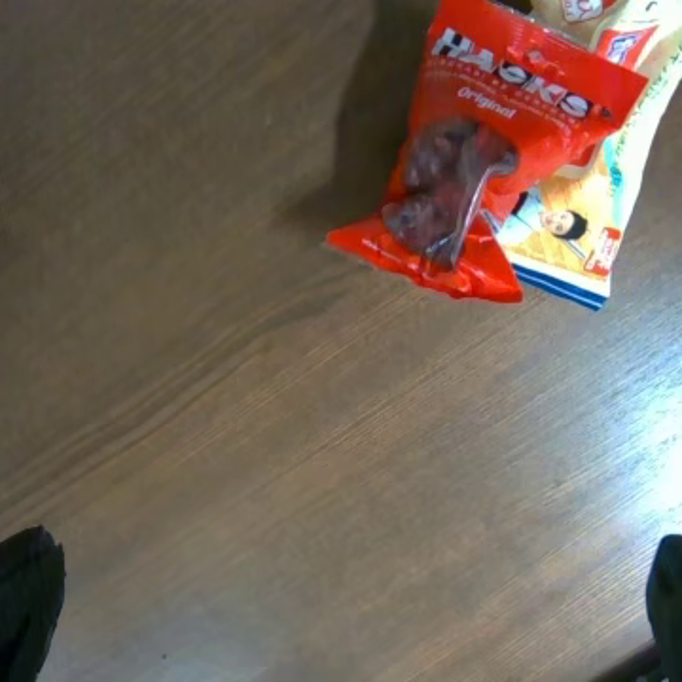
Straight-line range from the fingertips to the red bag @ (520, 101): 27 cm.
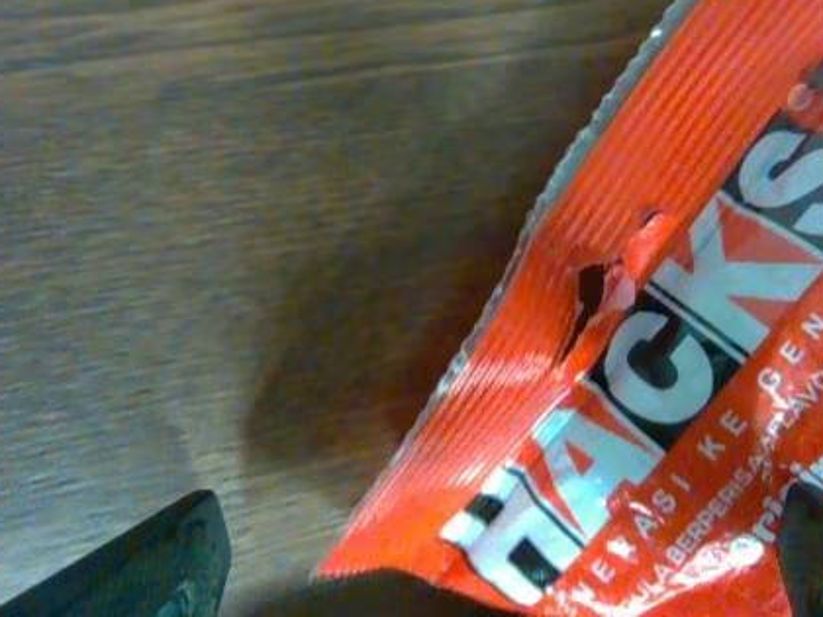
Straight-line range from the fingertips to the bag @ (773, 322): 5 cm.
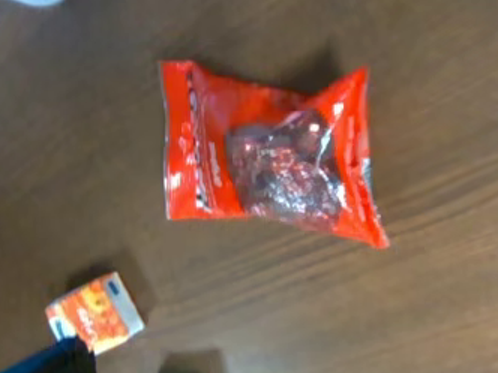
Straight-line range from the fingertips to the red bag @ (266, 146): 21 cm.
